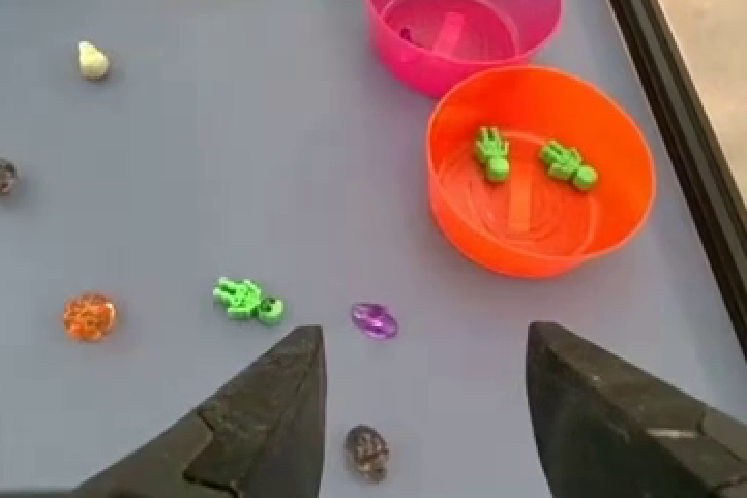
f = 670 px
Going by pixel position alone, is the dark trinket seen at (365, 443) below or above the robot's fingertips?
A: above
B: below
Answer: B
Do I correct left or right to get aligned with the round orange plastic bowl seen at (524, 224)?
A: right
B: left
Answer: A
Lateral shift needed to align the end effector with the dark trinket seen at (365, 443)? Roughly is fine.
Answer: 0.01 m to the left
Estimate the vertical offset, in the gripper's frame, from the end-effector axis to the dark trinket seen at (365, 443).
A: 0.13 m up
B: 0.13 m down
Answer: B
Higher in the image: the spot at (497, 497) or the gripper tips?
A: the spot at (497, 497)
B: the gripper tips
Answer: B
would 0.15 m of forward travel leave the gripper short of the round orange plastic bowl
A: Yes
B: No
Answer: A
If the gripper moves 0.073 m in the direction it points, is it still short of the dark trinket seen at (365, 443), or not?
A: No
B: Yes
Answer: B
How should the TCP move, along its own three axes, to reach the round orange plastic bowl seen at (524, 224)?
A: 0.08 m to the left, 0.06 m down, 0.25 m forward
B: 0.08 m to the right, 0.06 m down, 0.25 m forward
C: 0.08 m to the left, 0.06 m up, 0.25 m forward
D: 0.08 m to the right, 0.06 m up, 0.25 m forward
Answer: B
